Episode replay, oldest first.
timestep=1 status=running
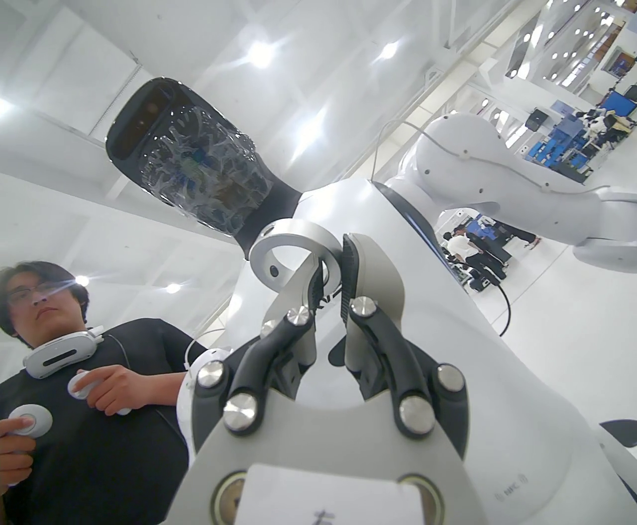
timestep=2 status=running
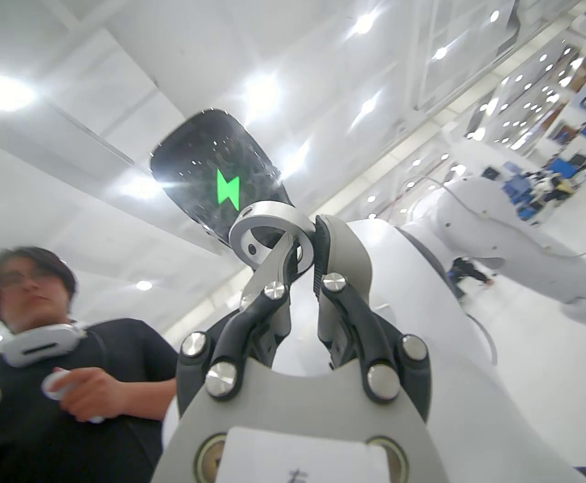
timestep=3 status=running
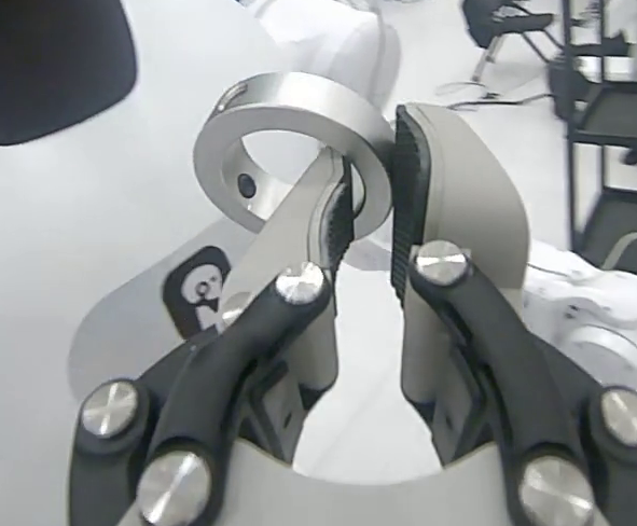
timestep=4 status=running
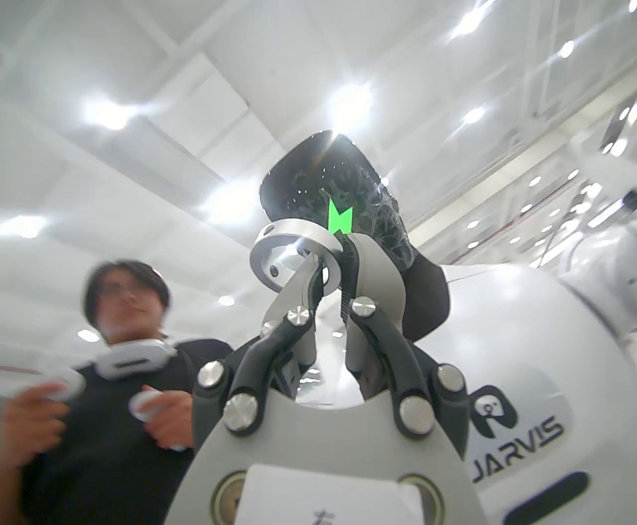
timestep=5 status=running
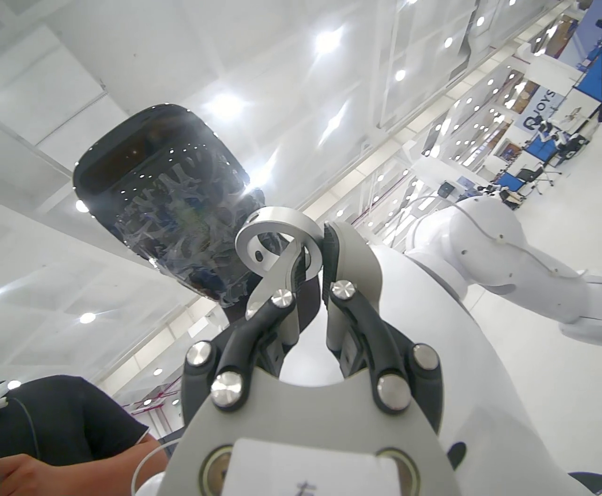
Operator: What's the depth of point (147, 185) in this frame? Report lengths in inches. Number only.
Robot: 8.2
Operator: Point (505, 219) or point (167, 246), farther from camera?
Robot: point (505, 219)
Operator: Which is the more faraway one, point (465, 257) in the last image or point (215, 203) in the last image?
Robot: point (465, 257) in the last image
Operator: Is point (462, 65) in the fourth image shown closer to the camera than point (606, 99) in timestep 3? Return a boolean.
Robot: false
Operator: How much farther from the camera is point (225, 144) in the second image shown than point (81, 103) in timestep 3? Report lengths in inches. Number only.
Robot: 2.4
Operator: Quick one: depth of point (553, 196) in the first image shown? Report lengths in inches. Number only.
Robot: 11.2
